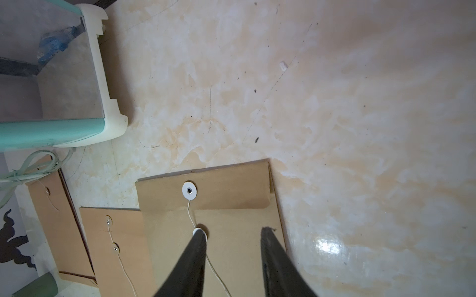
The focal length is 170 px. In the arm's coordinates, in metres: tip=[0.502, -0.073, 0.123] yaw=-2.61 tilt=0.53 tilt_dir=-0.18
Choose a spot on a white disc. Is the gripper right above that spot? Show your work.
White disc: at (189, 189)
Where the gripper would land: (270, 179)
Gap right in the image ≈ -0.115 m
Gap up in the image ≈ -0.032 m
Image right, in the arm's axes = (cos(yaw), sin(yaw)) = (cos(-2.61), sin(-2.61)) = (-0.862, -0.507)
Image up, in the arm's axes = (-sin(yaw), cos(yaw)) = (0.507, -0.862)
Move = gap right * image right + gap up * image up = -0.115 * (-0.862, -0.507) + (-0.032) * (0.507, -0.862) = (0.083, 0.086) m
New position = tip + move = (0.502, -0.073) + (0.083, 0.086) = (0.585, 0.013) m
Distance to move = sqrt(0.083^2 + 0.086^2) = 0.120 m
Lined up (within 0.02 m)? 0.120 >= 0.02, so no
